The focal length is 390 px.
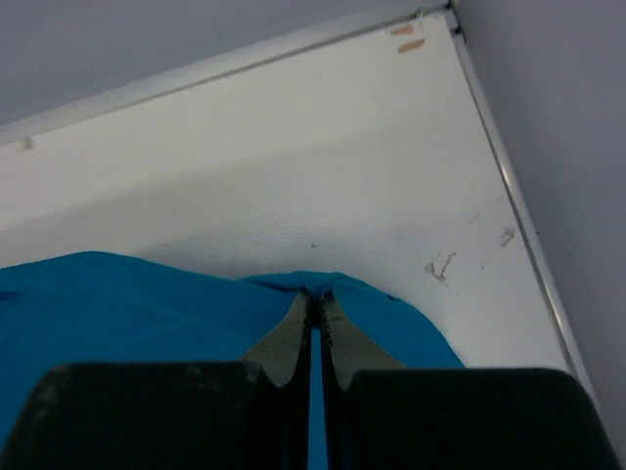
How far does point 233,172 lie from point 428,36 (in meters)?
0.250

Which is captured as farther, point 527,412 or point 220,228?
point 220,228

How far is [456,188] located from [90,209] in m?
0.368

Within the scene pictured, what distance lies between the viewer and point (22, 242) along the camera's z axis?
0.369 m

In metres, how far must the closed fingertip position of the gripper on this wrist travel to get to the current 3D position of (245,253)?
0.244

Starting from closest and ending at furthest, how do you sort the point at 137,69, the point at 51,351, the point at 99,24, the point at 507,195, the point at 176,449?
the point at 176,449 → the point at 51,351 → the point at 99,24 → the point at 137,69 → the point at 507,195

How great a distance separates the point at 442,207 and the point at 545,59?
0.164m

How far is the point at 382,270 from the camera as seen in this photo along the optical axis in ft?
1.277

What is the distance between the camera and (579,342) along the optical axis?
42.8 cm

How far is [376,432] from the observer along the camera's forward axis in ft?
0.103

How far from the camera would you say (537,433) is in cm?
3.0

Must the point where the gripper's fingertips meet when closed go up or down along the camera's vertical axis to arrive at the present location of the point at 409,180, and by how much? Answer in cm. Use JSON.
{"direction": "up", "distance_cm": 8.0}

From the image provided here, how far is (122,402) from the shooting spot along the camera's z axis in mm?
32

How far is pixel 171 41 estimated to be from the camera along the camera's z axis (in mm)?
351

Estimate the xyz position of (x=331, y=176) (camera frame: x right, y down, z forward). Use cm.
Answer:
(1.0, -6.5, 39.0)

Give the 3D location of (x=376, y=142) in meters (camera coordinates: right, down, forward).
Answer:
(0.057, -0.101, 0.395)

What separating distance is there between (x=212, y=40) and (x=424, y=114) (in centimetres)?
22.5

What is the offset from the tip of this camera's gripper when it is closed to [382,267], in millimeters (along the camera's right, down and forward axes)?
(64, 9, 240)

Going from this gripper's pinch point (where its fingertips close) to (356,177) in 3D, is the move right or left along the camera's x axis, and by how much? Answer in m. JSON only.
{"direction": "right", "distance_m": 0.038}

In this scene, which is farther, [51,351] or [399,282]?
[399,282]

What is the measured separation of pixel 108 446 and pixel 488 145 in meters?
0.434

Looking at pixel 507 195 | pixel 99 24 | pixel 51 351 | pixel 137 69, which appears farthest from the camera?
pixel 507 195

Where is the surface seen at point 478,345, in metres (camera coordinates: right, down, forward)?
(0.161, 0.106, 0.391)

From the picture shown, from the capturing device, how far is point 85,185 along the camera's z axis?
37.6 centimetres

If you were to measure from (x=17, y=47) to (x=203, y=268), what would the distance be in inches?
9.08

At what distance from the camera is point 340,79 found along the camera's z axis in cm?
39.5
